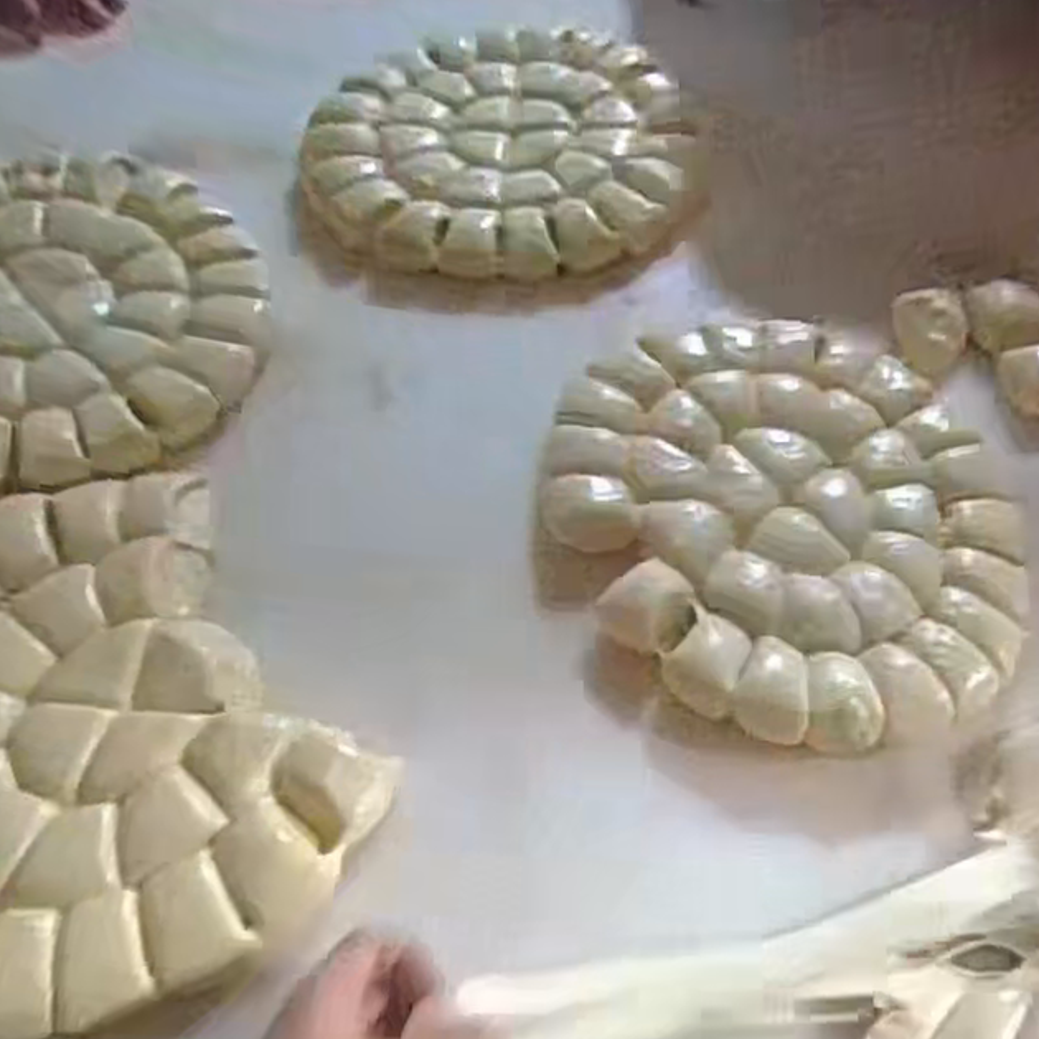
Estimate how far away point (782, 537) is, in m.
0.602
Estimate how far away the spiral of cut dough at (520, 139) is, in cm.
78.7
